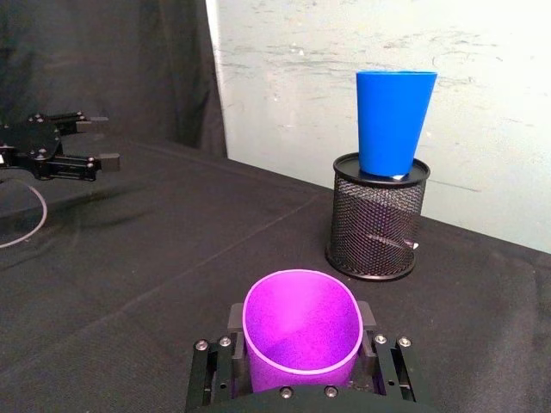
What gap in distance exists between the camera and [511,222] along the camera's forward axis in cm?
60.3

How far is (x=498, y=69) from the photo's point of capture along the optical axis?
0.542 m

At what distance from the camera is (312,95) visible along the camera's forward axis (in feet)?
2.663

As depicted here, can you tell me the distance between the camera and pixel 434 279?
31.6 cm

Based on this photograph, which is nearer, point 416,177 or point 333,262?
point 416,177

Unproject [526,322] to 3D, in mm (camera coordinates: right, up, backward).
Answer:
(198, -91, -265)

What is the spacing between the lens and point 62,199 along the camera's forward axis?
0.494m

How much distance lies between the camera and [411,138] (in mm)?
273

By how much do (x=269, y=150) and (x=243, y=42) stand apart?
0.297 meters

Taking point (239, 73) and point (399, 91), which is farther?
point (239, 73)

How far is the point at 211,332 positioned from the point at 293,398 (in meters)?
0.171

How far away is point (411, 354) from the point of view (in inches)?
5.23

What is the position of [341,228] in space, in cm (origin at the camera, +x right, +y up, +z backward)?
(6.2, -2.0, -31.5)

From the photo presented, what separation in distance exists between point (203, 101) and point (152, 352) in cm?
88.4

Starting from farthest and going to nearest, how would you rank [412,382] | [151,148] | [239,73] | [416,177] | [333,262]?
1. [239,73]
2. [151,148]
3. [333,262]
4. [416,177]
5. [412,382]

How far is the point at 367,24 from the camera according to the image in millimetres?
665

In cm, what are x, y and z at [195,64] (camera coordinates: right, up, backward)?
(-22.3, 40.5, -95.4)

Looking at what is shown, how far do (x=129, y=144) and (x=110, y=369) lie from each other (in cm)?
63.6

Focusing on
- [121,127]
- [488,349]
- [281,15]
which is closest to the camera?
[488,349]

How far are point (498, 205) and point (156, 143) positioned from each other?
709 mm

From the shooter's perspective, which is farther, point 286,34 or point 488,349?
point 286,34

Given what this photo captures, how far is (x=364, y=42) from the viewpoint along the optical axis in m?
0.680

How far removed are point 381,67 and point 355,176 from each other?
19.05 inches
